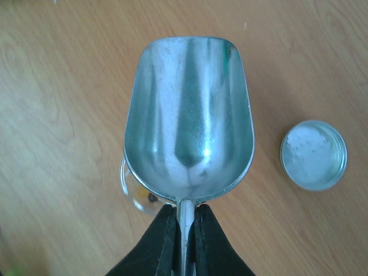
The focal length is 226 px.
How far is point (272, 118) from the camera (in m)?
0.29
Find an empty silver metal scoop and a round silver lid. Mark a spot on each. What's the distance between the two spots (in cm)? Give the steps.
Empty silver metal scoop: at (189, 114), depth ≈ 12.4 cm
Round silver lid: at (314, 155), depth ≈ 28.6 cm
Gap in the image plane ≈ 16.7 cm
Depth gap = 28.6 - 12.4 = 16.2 cm
Distance = √(gap in the image plane² + depth gap²) = √(16.7² + 16.2²) = 23.3 cm
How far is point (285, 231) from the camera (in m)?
0.28
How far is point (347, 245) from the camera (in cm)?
28.4
